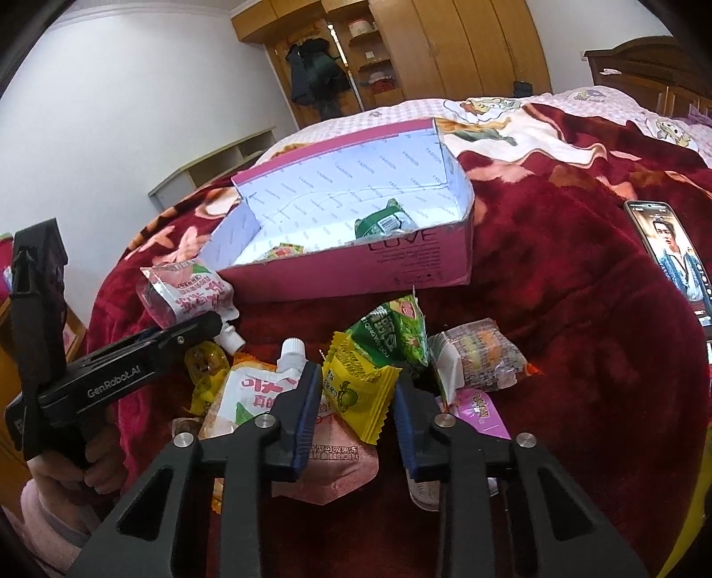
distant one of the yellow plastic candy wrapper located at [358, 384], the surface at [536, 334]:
surface at [536, 334]
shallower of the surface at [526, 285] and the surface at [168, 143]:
surface at [526, 285]
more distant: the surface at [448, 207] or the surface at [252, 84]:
surface at [252, 84]
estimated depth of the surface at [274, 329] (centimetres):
20.6
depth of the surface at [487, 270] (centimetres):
18.4
